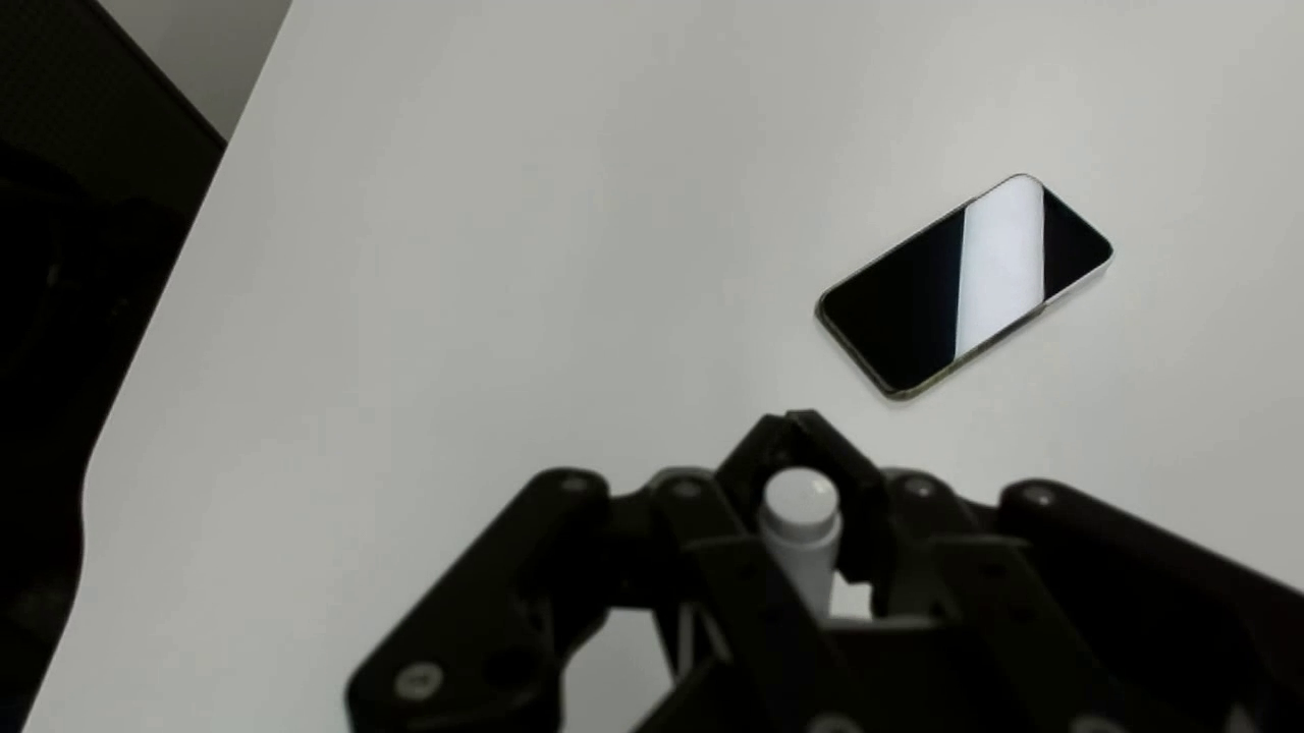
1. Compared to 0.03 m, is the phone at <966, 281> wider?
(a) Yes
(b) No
(a) Yes
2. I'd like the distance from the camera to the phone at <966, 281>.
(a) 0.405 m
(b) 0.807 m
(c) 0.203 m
(a) 0.405 m
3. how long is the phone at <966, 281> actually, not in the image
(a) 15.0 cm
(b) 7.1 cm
(a) 15.0 cm
